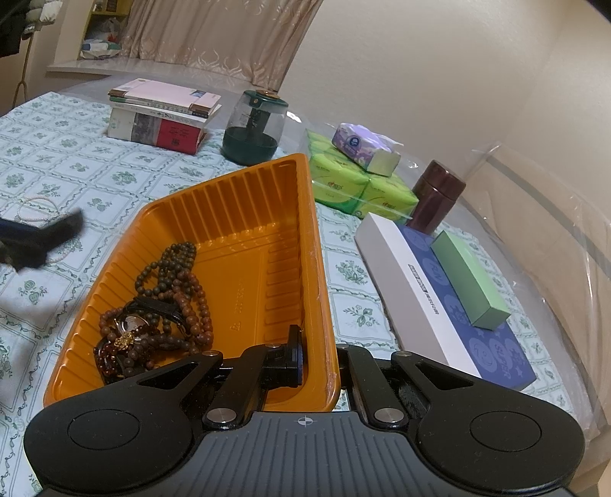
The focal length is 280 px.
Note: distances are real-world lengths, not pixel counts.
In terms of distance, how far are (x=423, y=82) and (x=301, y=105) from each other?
0.66m

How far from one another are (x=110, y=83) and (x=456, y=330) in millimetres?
1260

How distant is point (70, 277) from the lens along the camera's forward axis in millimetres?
228

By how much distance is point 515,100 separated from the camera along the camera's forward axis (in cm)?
115.9

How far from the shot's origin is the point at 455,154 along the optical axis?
142.3cm

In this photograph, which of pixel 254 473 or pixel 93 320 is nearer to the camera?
pixel 254 473

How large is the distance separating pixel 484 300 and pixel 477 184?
1.40m

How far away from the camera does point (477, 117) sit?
1.26 meters

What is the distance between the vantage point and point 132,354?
175mm

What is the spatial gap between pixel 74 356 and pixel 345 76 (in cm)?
144.9

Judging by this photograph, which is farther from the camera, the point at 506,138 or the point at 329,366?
the point at 506,138

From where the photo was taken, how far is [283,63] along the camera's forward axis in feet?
5.29

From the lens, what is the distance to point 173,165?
0.46 meters

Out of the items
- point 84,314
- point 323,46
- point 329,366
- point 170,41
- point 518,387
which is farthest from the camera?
point 170,41

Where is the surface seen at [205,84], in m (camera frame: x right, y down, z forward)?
(-0.528, -0.949, 1.224)

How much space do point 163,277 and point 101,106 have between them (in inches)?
27.29

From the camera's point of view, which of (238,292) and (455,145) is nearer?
(238,292)

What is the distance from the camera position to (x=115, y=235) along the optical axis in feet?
0.98

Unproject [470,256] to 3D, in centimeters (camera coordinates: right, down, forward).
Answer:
(29.6, -1.4, 45.1)

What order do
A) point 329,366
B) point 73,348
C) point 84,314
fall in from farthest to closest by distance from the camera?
point 84,314
point 73,348
point 329,366

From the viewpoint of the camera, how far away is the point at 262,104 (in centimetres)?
51.2

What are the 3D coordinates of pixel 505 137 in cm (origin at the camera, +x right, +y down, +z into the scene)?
(122.4, -77.3, 129.7)

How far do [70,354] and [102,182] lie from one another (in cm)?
32.5
